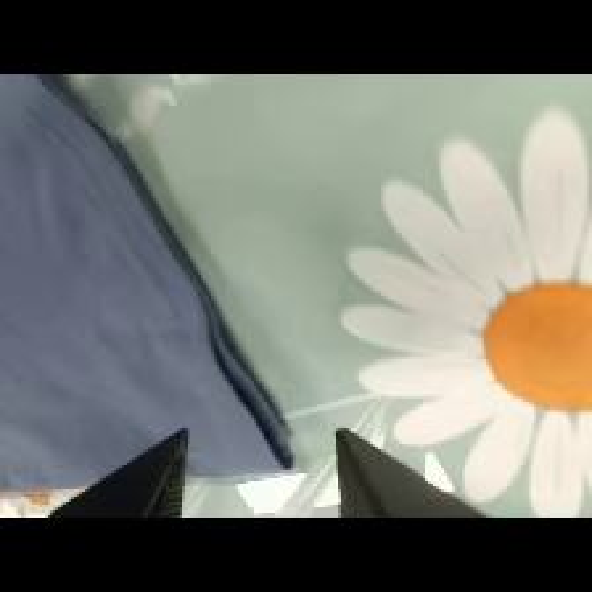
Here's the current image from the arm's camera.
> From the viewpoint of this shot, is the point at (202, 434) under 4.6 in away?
no
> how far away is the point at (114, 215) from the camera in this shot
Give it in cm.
23 cm
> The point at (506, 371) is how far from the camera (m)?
0.18 m
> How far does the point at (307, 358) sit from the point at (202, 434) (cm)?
8 cm
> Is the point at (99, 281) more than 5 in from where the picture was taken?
yes
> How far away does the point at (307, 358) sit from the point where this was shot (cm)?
21 cm
